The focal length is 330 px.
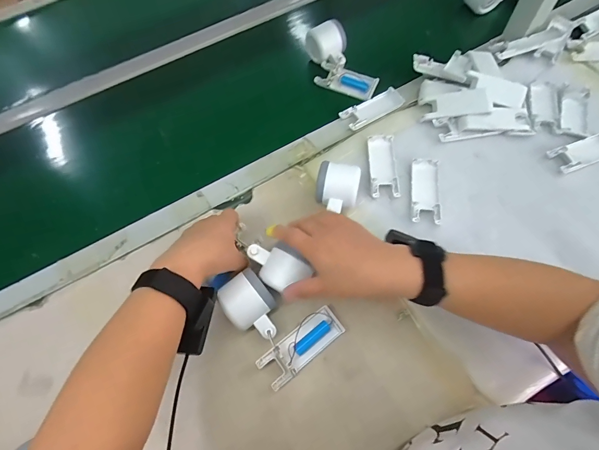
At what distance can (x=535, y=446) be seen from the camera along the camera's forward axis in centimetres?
23.6

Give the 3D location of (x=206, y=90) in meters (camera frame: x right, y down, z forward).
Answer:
(-0.251, -0.364, 0.893)

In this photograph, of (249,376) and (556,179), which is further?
(556,179)

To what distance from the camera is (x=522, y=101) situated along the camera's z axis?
1.641ft

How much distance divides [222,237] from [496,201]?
1.273 feet

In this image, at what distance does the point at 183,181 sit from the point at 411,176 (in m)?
0.68

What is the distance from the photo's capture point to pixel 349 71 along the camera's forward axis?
0.55m

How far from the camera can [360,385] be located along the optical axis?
384mm

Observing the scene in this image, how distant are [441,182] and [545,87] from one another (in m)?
0.25

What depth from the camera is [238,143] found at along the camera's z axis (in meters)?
0.94

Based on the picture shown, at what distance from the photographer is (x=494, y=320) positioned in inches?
12.93

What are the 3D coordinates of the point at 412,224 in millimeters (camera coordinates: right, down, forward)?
(156, 0, 455)

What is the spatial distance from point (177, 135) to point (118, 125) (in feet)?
0.48

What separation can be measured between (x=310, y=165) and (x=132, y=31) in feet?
4.50

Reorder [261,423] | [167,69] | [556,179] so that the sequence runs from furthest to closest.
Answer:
[167,69], [556,179], [261,423]

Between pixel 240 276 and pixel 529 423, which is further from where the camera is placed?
pixel 240 276

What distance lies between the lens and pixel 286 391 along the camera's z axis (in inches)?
15.20

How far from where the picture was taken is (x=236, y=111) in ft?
2.99

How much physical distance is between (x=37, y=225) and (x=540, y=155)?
971mm

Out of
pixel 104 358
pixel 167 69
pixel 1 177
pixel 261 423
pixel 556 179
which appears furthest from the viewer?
pixel 167 69

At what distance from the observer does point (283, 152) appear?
52.6cm

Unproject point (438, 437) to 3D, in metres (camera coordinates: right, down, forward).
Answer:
(0.126, 0.193, 0.299)

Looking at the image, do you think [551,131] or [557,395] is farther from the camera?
[551,131]
